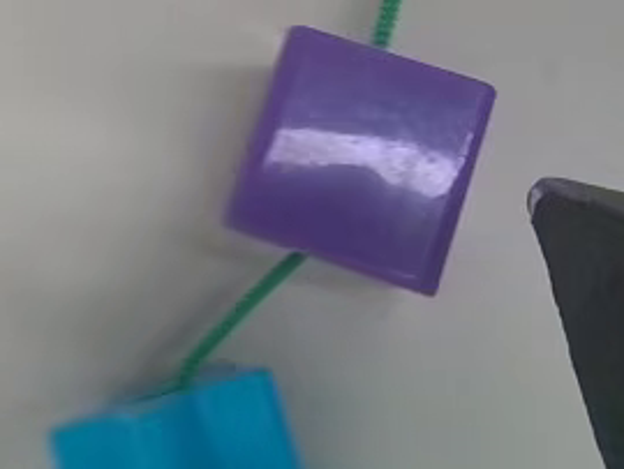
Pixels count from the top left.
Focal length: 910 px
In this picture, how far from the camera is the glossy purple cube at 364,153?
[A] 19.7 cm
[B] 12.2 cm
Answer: B
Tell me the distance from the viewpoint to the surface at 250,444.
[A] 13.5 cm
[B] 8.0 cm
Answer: A
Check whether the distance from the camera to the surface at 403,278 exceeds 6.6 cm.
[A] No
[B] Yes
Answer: B
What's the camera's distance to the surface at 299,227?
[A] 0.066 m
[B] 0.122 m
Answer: B
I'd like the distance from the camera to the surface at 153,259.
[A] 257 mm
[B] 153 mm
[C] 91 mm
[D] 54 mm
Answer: B
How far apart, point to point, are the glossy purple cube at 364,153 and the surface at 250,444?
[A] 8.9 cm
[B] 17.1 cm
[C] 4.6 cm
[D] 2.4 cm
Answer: C
